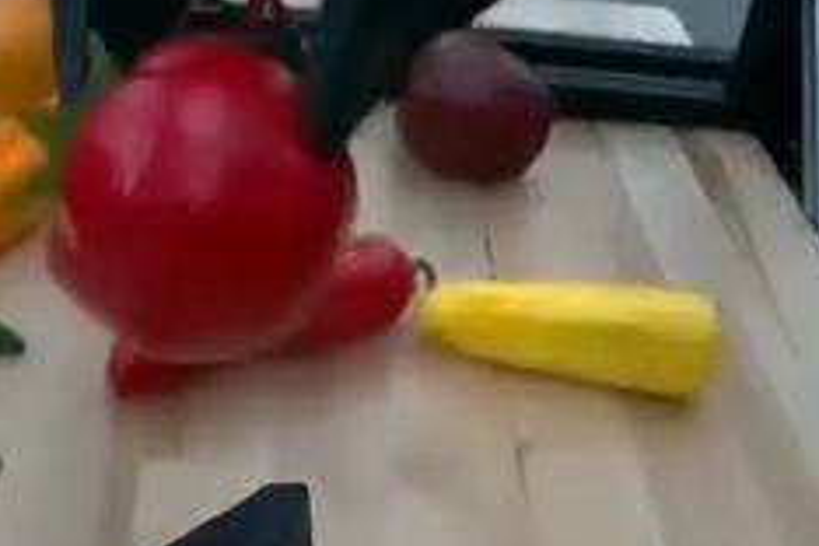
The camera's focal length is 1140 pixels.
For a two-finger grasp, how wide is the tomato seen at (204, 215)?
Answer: approx. 5.9 centimeters
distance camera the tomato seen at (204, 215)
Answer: approx. 21.5 centimeters
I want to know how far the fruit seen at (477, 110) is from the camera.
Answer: approx. 53.4 centimeters
